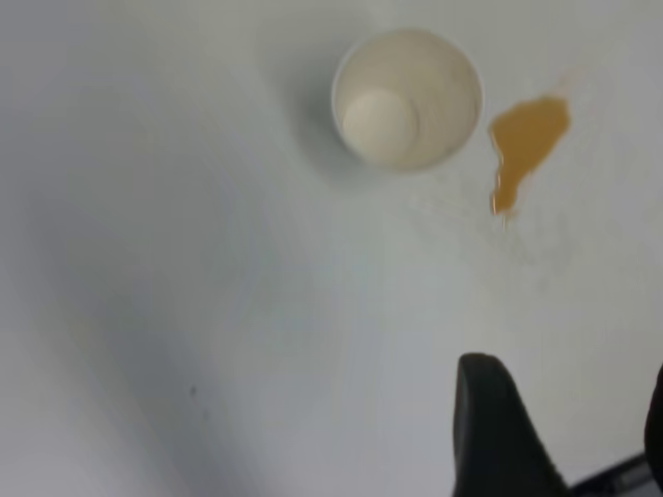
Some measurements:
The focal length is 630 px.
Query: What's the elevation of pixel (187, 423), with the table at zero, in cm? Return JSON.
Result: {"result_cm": 0.0}
